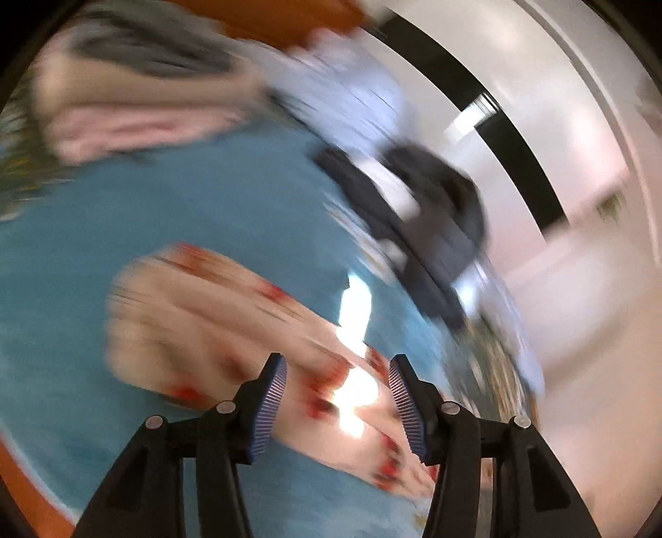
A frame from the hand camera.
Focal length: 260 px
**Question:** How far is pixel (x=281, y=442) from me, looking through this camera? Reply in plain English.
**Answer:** The range from the camera to pixel (x=281, y=442) is 0.163 meters.

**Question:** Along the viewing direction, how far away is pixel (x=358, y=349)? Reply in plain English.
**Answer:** Looking through the camera, pixel (x=358, y=349) is about 0.260 meters away.

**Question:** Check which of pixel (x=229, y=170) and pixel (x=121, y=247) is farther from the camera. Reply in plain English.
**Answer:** From the camera's viewpoint, the farther of pixel (x=229, y=170) and pixel (x=121, y=247) is pixel (x=229, y=170).

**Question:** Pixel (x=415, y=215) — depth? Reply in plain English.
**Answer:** Relative to the camera, pixel (x=415, y=215) sits at a depth of 0.455 meters.

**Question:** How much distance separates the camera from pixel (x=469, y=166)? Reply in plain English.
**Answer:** Measured from the camera, pixel (x=469, y=166) is 1.477 meters away.

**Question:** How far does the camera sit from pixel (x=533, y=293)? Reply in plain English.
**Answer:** Pixel (x=533, y=293) has a depth from the camera of 1.960 meters.

